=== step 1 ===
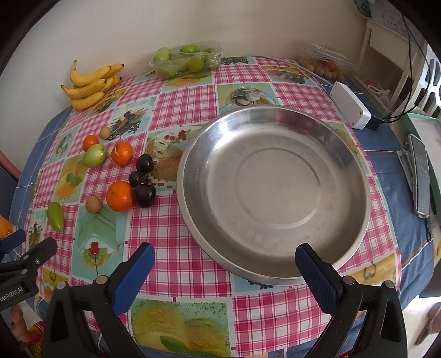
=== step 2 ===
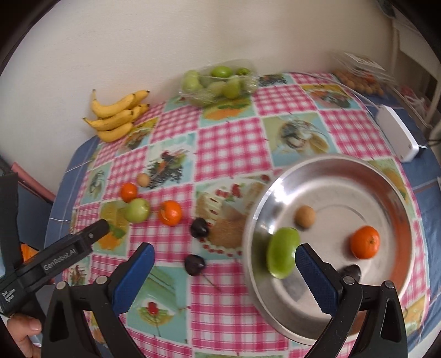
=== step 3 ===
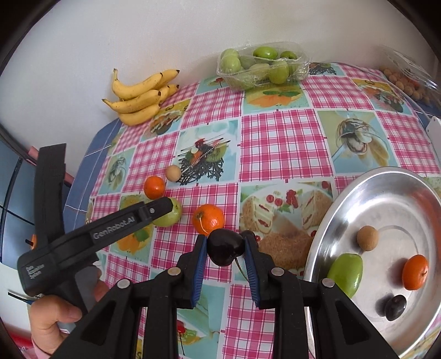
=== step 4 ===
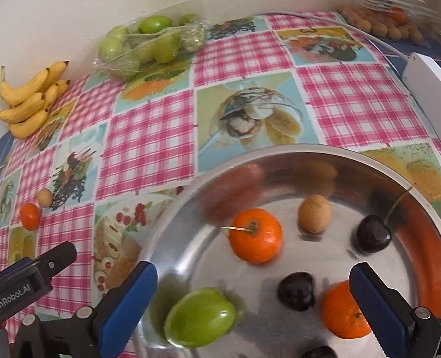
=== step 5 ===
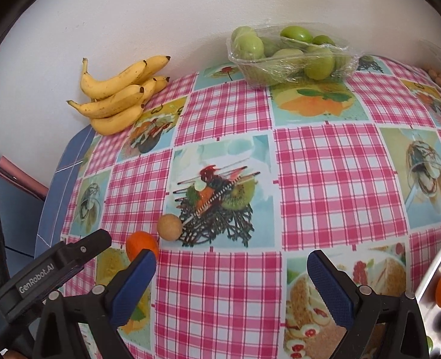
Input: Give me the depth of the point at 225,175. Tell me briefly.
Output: Depth: 186 millimetres.
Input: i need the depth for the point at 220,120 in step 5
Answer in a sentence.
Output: It's 224 millimetres away.
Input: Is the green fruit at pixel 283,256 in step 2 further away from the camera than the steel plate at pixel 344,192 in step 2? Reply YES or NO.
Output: NO
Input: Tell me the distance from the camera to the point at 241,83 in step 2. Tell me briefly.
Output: Depth: 309 millimetres.
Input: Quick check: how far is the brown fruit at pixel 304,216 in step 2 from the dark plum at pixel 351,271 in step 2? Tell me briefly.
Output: Looks like 90 millimetres.
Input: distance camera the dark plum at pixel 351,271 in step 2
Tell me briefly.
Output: About 133 millimetres from the camera.
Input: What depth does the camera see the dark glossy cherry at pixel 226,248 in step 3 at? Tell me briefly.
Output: Roughly 111 millimetres.
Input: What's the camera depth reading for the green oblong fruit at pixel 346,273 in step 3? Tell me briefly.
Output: Looks like 108 millimetres.
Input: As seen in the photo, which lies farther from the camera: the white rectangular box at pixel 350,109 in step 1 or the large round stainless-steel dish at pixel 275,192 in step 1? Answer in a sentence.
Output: The white rectangular box is more distant.
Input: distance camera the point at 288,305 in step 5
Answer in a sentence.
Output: The camera is 112 millimetres from the point at 288,305 in step 5.
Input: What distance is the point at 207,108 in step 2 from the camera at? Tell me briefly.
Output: 359 millimetres, roughly.
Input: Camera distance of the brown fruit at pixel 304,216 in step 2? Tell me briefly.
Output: About 181 millimetres.
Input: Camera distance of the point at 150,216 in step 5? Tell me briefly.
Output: 198 millimetres from the camera.
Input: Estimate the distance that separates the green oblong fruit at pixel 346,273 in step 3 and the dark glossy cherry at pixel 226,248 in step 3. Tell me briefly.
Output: ~112 millimetres
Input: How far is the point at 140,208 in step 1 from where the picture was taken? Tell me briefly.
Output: 201 millimetres.
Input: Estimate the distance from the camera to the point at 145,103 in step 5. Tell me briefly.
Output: 318 millimetres or so.
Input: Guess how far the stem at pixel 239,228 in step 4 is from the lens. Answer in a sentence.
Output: It's about 146 millimetres away.
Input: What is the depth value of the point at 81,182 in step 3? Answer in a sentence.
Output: Its depth is about 446 millimetres.
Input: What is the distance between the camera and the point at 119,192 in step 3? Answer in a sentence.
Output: The depth is 311 millimetres.
